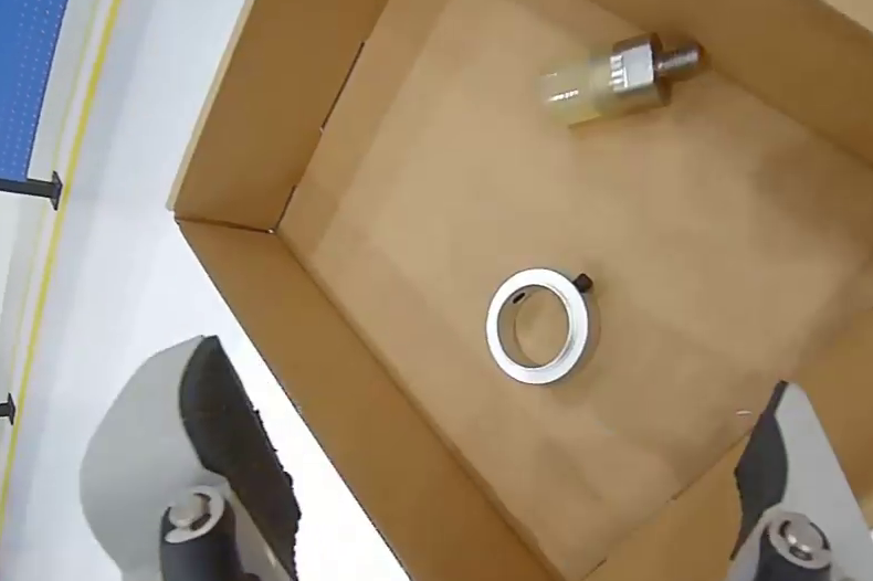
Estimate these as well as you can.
(1) I'm curious how long the stud is.
Solution: 6.4 centimeters
(2) Can you estimate how wide the stud actually is?
Solution: 2.5 centimeters
(3) What depth does the camera see the stud at?
Solution: 19.7 centimeters
